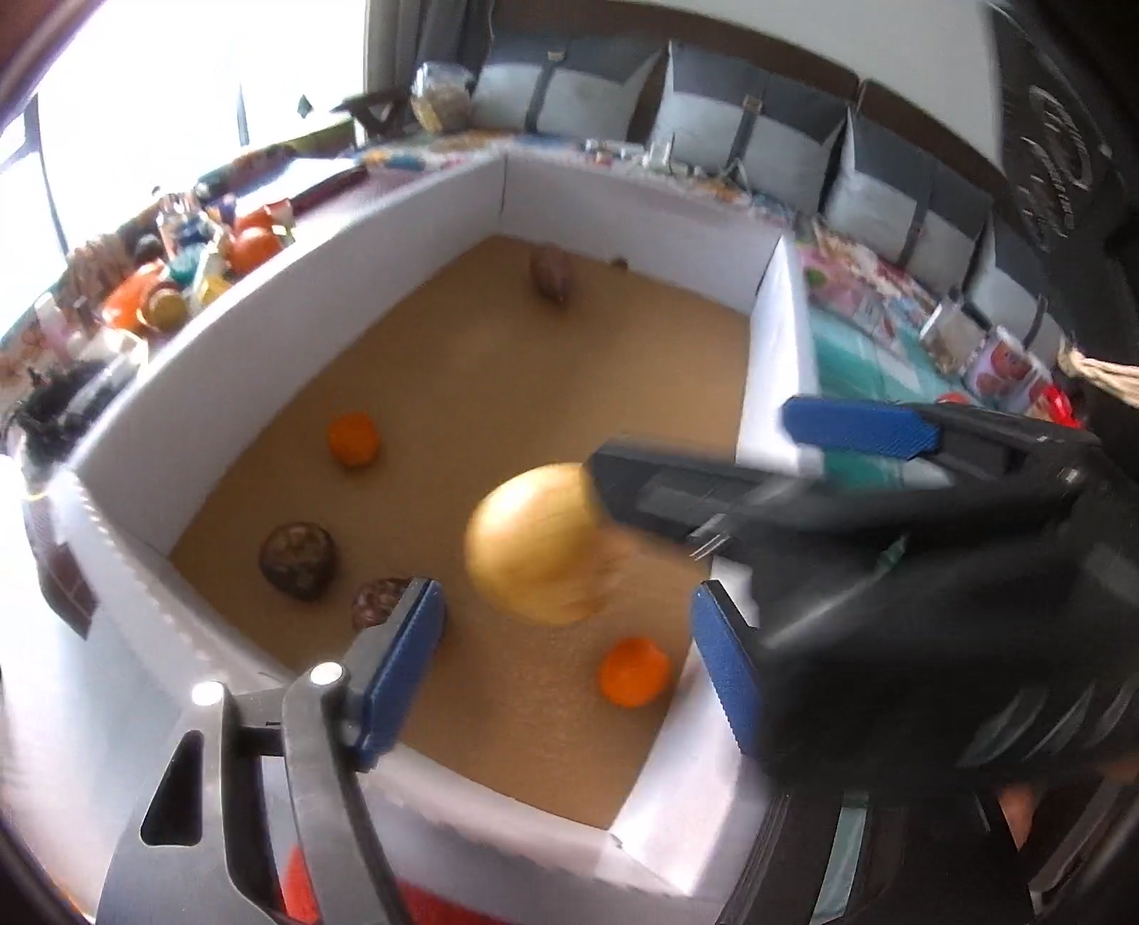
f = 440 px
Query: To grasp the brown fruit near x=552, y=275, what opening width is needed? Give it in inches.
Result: about 1.5 inches
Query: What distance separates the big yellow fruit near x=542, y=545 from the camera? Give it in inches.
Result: about 5.7 inches
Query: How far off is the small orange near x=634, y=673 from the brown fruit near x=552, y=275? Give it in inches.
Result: about 11.8 inches
